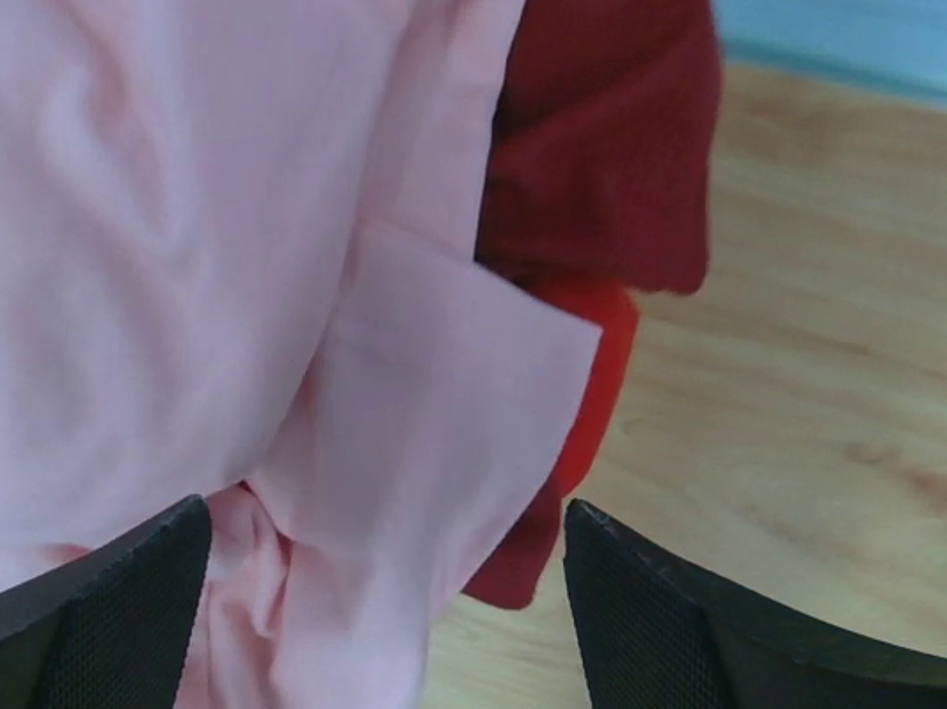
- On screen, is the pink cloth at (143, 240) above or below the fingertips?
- In the frame, the pink cloth at (143, 240) is above the fingertips.
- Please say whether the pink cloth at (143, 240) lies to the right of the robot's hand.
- No.
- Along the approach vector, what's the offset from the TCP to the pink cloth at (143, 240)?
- About 0.044 m along the axis.
